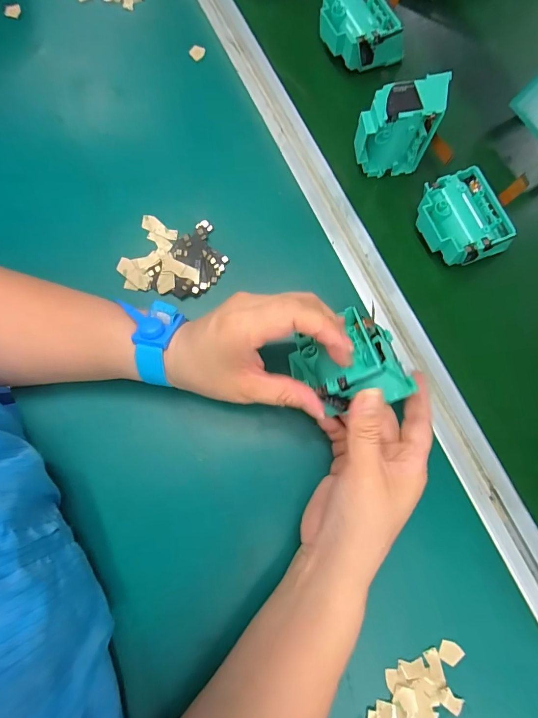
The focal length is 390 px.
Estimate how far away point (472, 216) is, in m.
0.34
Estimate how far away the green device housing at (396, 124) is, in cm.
35.7
